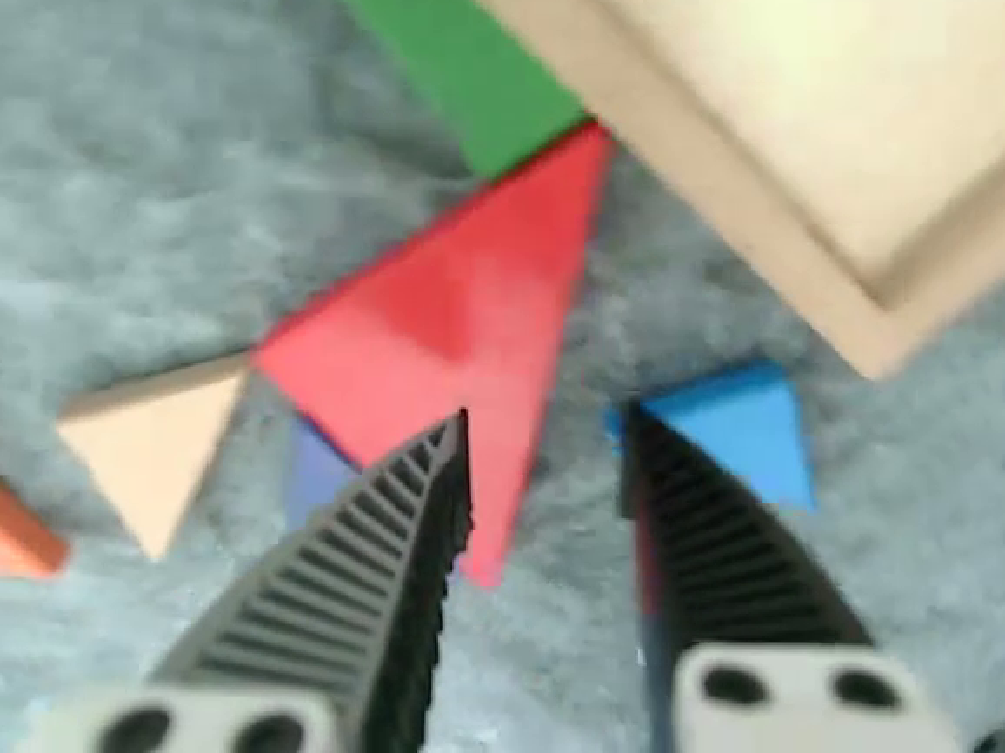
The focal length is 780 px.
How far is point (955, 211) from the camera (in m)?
0.128
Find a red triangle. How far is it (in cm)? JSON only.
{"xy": [449, 322], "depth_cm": 12.9}
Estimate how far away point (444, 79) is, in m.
0.116
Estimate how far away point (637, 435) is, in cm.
11.7
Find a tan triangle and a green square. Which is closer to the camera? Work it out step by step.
Tan triangle: pixel (145, 435), depth ≈ 14.0 cm
Green square: pixel (505, 105), depth ≈ 11.8 cm
Depths: 11.8 < 14.0
Answer: green square
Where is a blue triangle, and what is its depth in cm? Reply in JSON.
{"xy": [739, 414], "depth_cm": 14.4}
